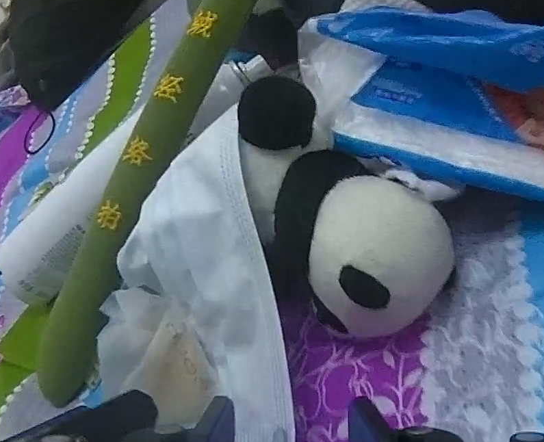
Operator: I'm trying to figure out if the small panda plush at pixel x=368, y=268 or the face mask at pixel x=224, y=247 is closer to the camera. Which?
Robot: The small panda plush is nearer the lens.
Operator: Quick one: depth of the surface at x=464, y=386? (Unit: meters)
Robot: It's about 0.162 m away.
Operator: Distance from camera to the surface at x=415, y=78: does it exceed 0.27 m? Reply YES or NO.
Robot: NO.
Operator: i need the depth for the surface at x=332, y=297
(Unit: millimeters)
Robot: The depth is 174 mm.
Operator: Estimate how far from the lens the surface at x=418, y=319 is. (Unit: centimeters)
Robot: That's 18.6 cm.
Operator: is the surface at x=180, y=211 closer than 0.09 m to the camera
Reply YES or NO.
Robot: NO.
